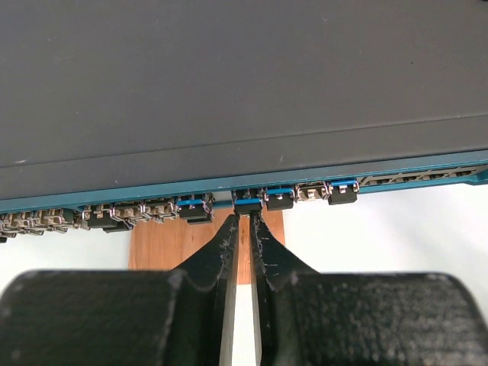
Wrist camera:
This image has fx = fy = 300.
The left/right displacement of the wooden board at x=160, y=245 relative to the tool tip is 11.9 cm left.
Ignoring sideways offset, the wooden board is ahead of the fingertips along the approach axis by 11.9 cm.
